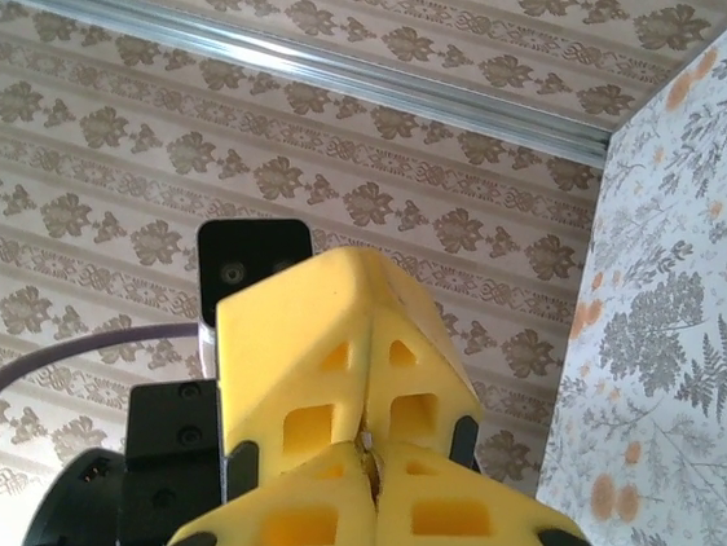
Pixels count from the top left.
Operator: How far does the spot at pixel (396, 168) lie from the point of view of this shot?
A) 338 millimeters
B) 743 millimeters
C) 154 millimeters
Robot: B)
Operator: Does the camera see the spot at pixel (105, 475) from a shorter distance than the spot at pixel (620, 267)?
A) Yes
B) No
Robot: A)
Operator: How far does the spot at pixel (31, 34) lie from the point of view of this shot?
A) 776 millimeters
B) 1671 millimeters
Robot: A)
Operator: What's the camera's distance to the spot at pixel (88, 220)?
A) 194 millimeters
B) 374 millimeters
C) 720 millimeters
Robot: C)
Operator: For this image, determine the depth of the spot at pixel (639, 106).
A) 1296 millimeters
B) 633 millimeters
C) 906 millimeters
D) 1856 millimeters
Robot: B)
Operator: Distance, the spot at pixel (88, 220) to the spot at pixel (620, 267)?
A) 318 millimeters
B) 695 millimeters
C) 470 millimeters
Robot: B)
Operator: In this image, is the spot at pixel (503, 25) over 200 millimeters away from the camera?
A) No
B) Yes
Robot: B)
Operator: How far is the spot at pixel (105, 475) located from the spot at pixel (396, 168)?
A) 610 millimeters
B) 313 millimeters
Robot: A)
